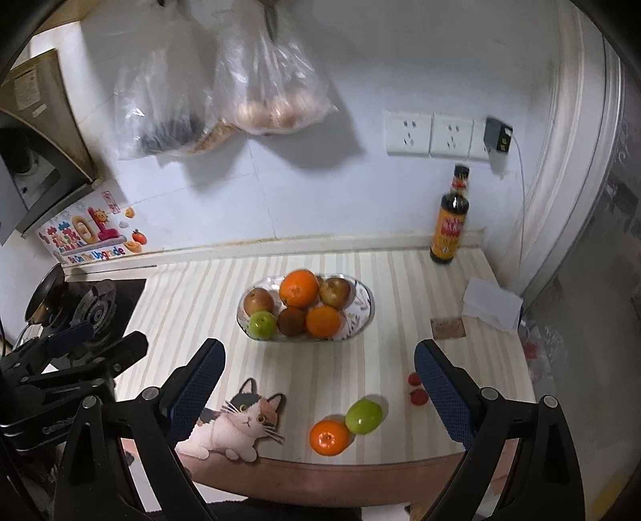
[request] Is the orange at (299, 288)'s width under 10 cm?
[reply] yes
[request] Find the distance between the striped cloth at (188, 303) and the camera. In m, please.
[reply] 0.570 m
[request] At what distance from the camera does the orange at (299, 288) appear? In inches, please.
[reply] 18.5 in
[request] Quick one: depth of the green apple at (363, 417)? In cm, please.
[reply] 32.2 cm
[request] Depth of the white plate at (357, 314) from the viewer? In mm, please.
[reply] 486 mm
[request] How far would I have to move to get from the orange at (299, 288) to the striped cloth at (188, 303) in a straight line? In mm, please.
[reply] 318 mm
